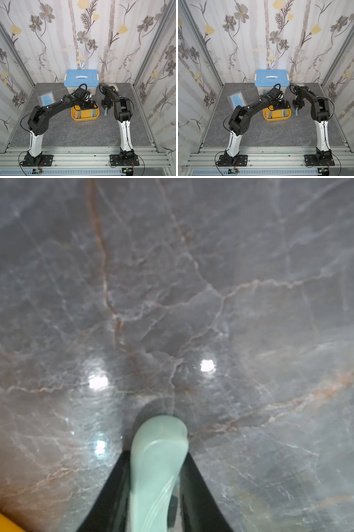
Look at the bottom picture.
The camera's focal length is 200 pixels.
Prompt: What's the fingertip-to-target distance if the target is the pale green fruit knife at (x=158, y=472)? Use centimeters. Format: JSON
Response: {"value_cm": 1.0}

